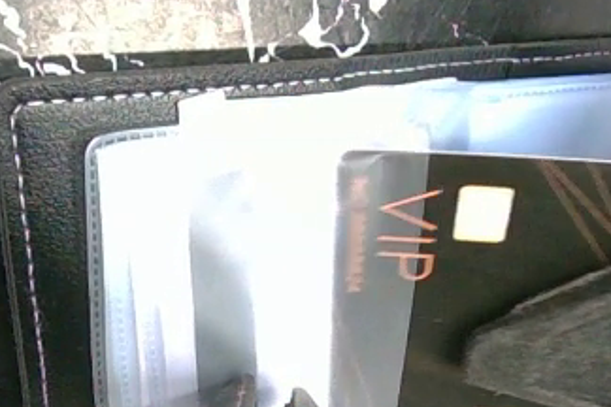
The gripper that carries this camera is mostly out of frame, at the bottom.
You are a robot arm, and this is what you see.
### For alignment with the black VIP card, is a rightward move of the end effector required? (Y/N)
Y

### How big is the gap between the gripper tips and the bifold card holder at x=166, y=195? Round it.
2 inches

